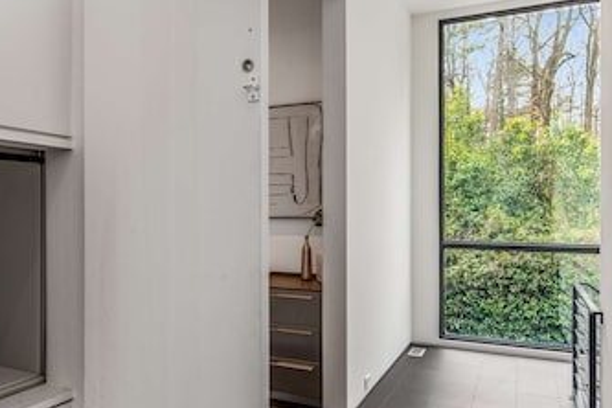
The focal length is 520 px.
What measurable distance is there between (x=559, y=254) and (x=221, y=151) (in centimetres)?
482

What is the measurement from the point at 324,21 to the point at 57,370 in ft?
9.79

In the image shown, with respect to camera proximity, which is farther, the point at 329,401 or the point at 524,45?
the point at 524,45

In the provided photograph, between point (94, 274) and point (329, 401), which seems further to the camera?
point (329, 401)

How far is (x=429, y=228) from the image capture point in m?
5.63

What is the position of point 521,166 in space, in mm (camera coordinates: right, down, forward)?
(2049, -359, 5335)

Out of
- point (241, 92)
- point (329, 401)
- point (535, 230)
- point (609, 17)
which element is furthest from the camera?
point (535, 230)

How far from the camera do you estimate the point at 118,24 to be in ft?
4.28

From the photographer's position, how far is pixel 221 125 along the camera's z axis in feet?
3.93

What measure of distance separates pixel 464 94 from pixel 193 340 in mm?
4956

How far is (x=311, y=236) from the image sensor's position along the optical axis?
13.9ft

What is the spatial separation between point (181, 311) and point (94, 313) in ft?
0.95

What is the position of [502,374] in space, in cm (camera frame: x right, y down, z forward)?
(166, 148, 468)

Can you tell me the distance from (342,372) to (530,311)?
255cm

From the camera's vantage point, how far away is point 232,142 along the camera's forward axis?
1.19 m

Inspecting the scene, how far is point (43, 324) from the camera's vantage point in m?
1.41

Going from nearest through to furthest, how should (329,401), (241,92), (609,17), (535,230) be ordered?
(241,92) < (609,17) < (329,401) < (535,230)

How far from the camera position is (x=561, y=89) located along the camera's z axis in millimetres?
5225

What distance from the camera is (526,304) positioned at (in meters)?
5.32

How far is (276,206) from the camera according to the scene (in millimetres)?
4370

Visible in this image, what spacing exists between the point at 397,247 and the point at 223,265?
402 cm

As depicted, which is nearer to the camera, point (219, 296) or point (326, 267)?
point (219, 296)

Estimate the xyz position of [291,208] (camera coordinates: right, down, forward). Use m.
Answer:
(-0.15, 0.04, 4.34)
